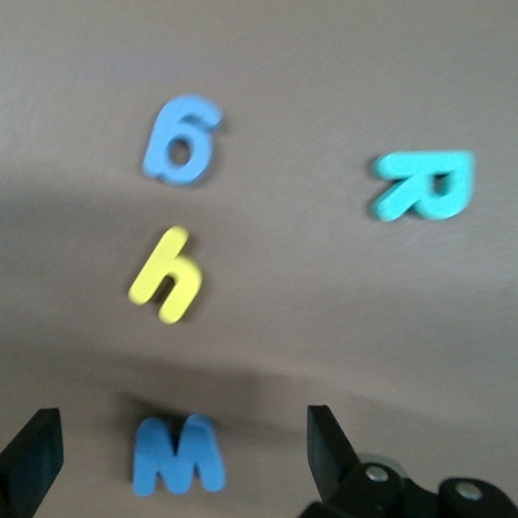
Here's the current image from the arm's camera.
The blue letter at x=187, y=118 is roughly 2.4 cm across.
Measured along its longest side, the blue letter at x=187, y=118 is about 3.5 cm.
